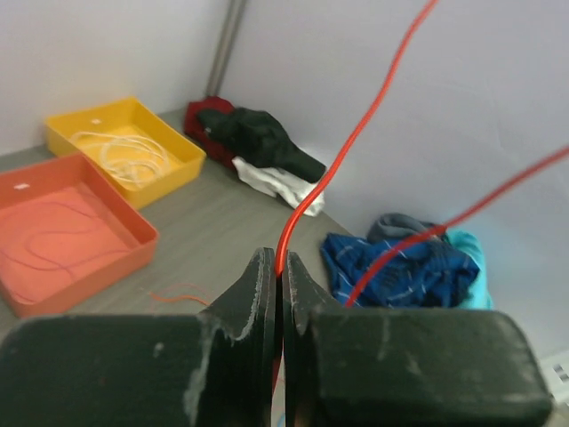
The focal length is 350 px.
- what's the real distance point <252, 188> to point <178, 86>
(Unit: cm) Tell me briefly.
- Point <178, 86> lies at a distance from point <252, 188> of about 28.9 centimeters.
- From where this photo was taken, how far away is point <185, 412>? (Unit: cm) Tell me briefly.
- Measured from the camera, point <185, 412> is 3.0 centimeters away.
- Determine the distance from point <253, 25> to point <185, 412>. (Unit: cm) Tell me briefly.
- The distance of point <253, 25> from point <185, 412> is about 83.4 centimeters.
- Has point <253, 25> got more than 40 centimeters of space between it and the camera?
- yes
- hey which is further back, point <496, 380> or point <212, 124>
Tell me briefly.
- Of point <496, 380> and point <212, 124>, the one sitting further away is point <212, 124>.
